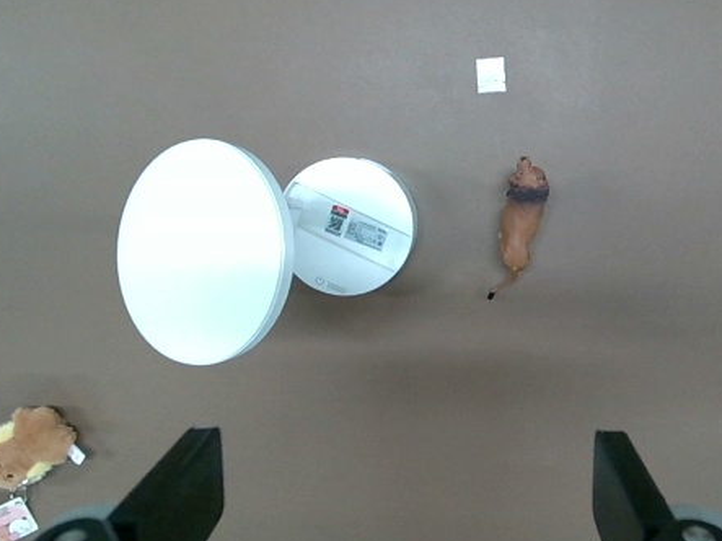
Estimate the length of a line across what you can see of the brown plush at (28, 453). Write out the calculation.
Real size: about 5.6 cm
Edge pixels: (5, 424), (45, 474)
Size in the image = sqrt((45 - 5)^2 + (474 - 424)^2) = 64 px
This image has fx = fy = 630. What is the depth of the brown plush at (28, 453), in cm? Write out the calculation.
Depth = focal length * real size / size in the image = 630 * 5.6 / 64 = 55.1 cm
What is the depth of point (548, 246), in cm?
55.6
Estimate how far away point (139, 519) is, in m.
0.114
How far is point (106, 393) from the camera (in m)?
0.581
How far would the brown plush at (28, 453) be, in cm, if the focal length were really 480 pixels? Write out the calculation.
Depth = focal length * real size / size in the image = 480 * 5.6 / 64 = 42.0 cm
